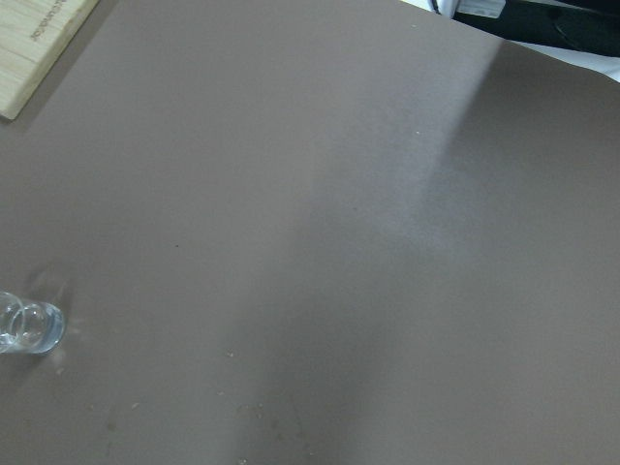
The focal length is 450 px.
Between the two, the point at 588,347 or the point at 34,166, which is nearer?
the point at 588,347

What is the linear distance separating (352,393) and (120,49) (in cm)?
42.5

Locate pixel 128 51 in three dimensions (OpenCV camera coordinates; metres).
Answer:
(-0.197, -0.193, 0.482)

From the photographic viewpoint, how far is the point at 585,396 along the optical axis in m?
0.38

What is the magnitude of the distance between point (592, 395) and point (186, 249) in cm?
37.9

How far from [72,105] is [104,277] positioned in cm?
19.0

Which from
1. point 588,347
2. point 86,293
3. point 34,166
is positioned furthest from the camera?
point 34,166

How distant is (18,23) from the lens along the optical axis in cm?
47.7

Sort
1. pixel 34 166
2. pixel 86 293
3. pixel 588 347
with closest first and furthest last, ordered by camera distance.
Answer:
pixel 588 347, pixel 86 293, pixel 34 166

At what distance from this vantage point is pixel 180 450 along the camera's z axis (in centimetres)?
38.0

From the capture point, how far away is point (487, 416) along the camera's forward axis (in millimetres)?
377

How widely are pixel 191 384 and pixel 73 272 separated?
0.16m

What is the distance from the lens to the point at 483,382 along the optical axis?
384 millimetres

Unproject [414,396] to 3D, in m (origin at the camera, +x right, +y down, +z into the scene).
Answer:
(0.088, 0.142, 0.383)

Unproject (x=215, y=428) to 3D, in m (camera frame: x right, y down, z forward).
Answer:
(-0.082, 0.169, 0.384)

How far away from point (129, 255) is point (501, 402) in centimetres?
35.9

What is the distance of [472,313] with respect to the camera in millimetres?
399

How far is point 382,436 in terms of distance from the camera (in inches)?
14.82

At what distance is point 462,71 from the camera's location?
1.507 ft

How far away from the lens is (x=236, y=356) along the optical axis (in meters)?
0.40

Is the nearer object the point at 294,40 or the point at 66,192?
the point at 66,192

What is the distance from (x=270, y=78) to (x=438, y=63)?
17.4 centimetres
